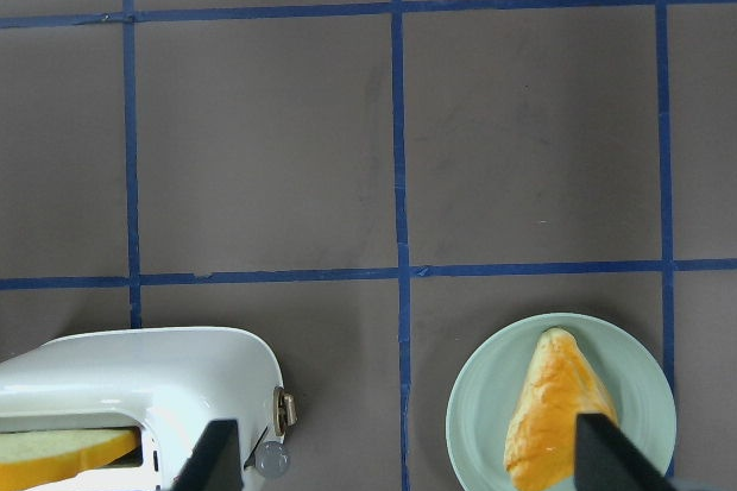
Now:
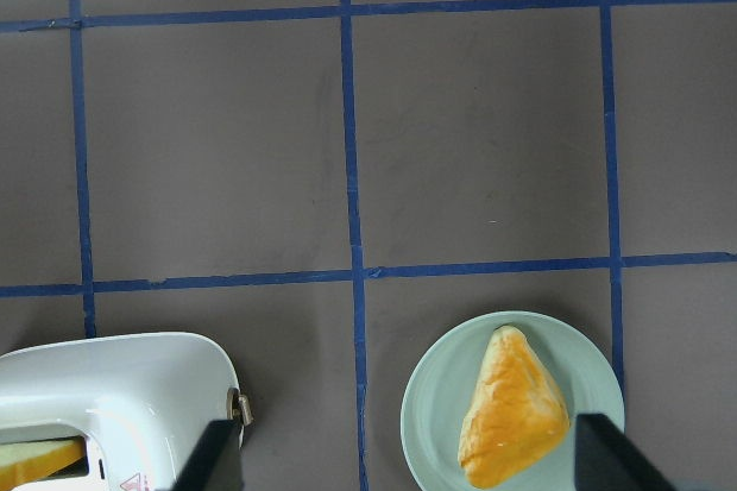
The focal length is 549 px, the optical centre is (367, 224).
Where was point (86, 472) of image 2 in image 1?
[140, 463]
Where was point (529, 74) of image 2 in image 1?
[582, 72]
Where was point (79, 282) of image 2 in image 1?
[126, 274]
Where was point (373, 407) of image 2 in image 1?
[417, 407]
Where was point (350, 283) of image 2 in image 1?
[396, 281]
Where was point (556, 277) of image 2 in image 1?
[607, 280]
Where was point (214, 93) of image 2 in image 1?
[264, 88]
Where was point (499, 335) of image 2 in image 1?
[548, 338]
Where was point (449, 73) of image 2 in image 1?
[501, 70]
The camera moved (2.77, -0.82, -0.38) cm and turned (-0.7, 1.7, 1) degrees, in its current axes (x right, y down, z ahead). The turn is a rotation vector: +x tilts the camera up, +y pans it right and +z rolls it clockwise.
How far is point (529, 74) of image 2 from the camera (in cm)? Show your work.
Match in image 1: (582, 72)
Lens distortion: small
With the camera's turn undone = (582, 72) rotated by (0.7, -1.7, -1) degrees = (561, 63)
Parallax in x = 561 − 529 = 32 px
Pixels from centre = 561 − 367 = 194 px
Depth = (focal length × move right − pixels from centre × move ahead) ÷ parallax = (549 × 2.77 − 194 × (-0.38)) ÷ 32 = (1520.73 − (-73.72)) ÷ 32 = 1594.45 ÷ 32 = 49.8 cm
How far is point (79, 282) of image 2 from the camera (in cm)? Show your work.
Match in image 1: (126, 274)
Lens distortion: small
With the camera's turn undone = (126, 274) rotated by (0.7, -1.7, -1) degrees = (107, 272)
Parallax in x = 107 − 79 = 28 px
Pixels from centre = 107 − 367 = -260 px
Depth = (focal length × move right − pixels from centre × move ahead) ÷ parallax = (549 × 2.77 − (-260) × (-0.38)) ÷ 28 = (1520.73 − 98.8) ÷ 28 = 1421.93 ÷ 28 = 50.8 cm
